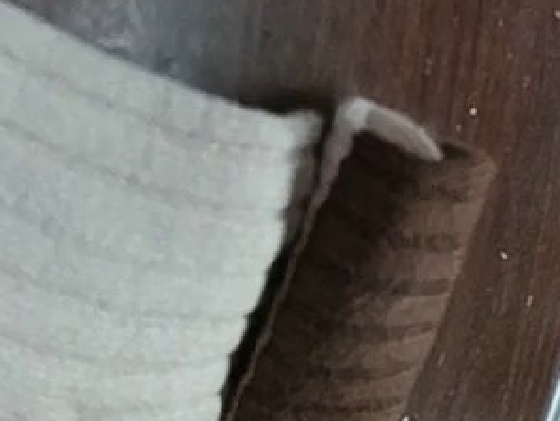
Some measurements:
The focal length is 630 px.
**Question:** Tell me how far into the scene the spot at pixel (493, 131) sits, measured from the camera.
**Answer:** 136 millimetres

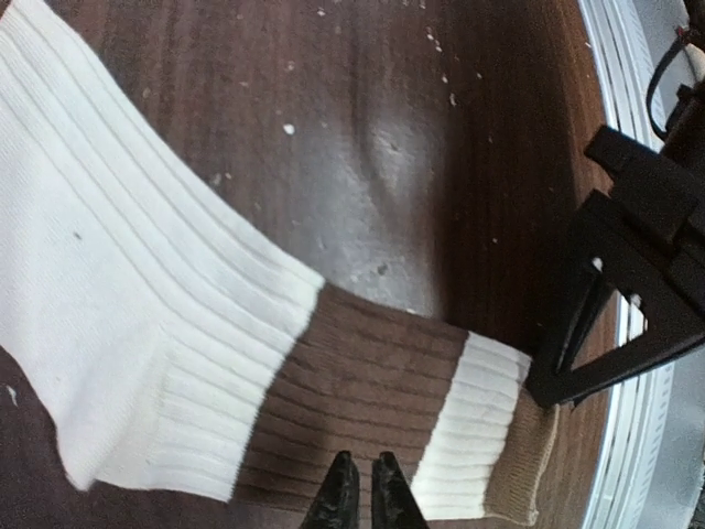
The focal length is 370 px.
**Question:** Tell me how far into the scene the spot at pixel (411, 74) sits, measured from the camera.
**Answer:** 126 millimetres

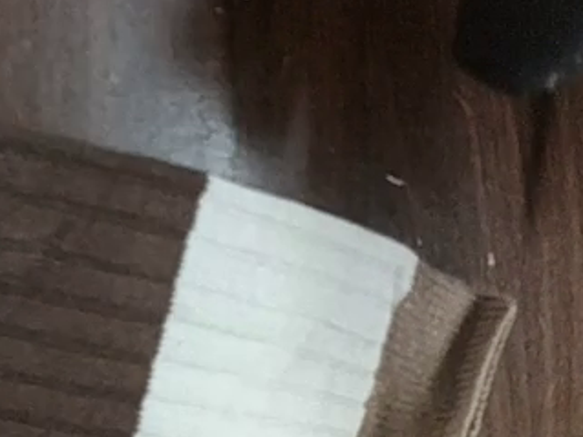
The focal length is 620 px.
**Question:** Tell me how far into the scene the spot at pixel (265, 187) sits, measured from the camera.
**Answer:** 112 millimetres

